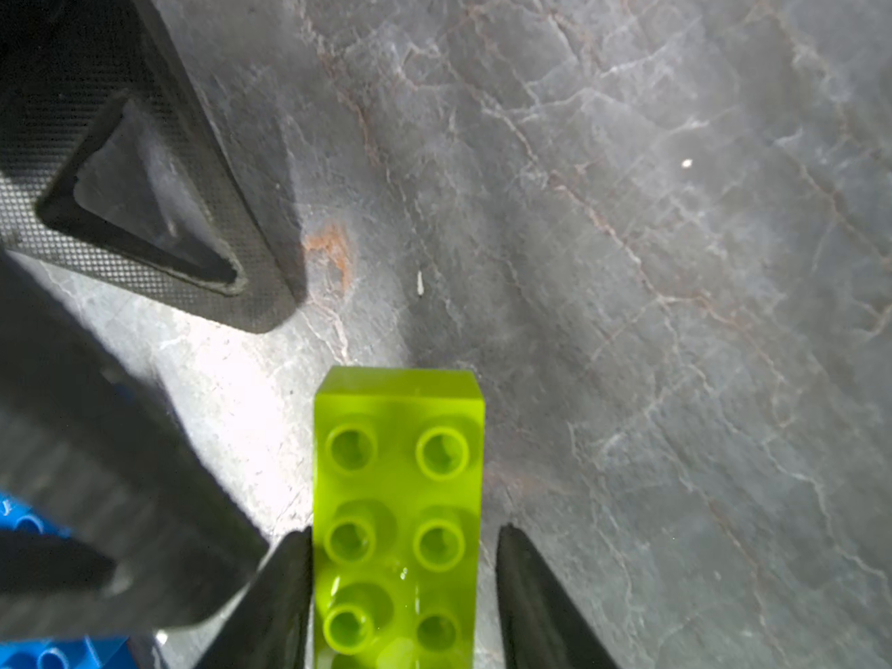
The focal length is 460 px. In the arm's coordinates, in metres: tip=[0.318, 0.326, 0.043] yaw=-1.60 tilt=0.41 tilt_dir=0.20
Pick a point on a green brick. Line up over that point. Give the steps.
Green brick: pixel (397, 422)
Going straight down, the gripper lands at: (410, 553)
Offset right in the picture: about -0.001 m
Offset up in the picture: about 0.029 m
Picture right, in the arm's axes = (cos(yaw), sin(yaw)) = (cos(-1.60), sin(-1.60)) = (-0.029, -1.000)
Picture up, in the arm's axes = (-sin(yaw), cos(yaw)) = (1.000, -0.029)
Move = offset right * picture right + offset up * picture up = -0.001 * (-0.029, -1.000) + 0.029 * (1.000, -0.029) = (0.029, 0.000) m
Goal = tip + move = (0.318, 0.326) + (0.029, 0.000) = (0.347, 0.326) m
Length of the move = sqrt(0.029^2 + 0.000^2) = 0.029 m
Lined up before moving (within 0.02 m)? 0.029 >= 0.02, so no
